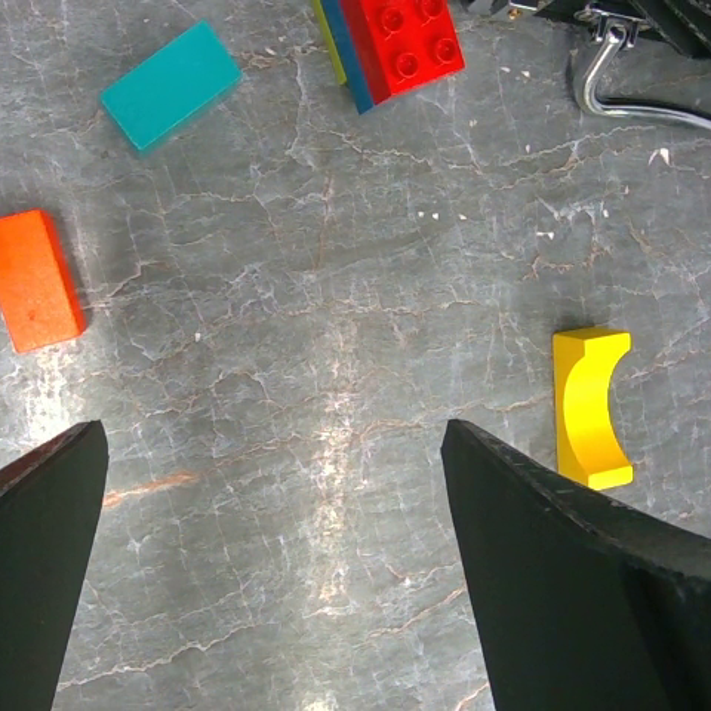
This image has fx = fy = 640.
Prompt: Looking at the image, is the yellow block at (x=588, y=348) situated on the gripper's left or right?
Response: Right.

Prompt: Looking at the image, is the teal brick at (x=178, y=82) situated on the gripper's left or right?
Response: Left.

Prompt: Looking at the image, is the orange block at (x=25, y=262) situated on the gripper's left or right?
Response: Left.

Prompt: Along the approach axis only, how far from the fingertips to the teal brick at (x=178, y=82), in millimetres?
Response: 154 millimetres.

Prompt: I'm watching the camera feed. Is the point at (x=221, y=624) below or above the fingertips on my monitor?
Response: Below.

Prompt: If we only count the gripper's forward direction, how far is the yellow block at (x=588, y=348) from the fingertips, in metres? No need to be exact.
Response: 0.11 metres.

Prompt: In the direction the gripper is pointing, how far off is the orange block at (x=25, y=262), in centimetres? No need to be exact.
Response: 10 centimetres.

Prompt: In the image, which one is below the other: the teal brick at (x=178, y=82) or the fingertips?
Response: The fingertips.

